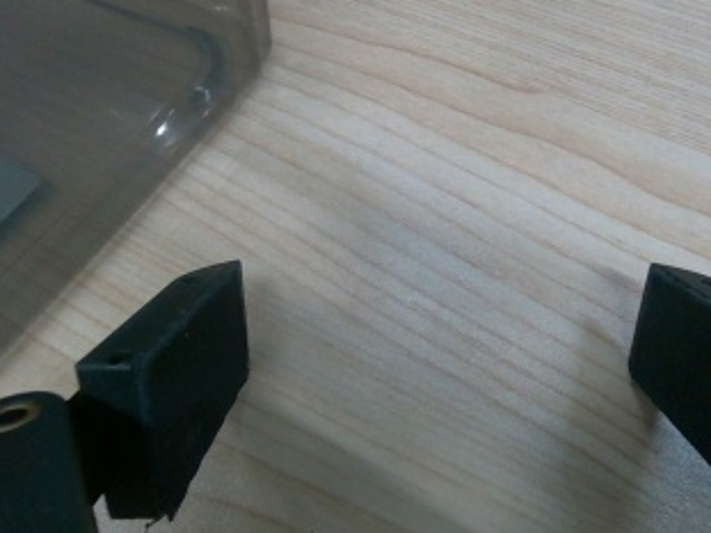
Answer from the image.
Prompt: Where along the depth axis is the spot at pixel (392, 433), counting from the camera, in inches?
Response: 3.7 inches

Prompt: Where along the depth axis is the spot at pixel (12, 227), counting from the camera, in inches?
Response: 4.9 inches

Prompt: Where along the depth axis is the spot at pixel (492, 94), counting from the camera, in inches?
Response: 5.3 inches

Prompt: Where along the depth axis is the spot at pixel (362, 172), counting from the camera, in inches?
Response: 4.9 inches

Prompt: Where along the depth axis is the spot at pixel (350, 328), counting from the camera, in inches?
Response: 4.2 inches

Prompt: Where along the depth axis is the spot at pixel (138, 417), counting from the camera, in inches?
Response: 2.4 inches

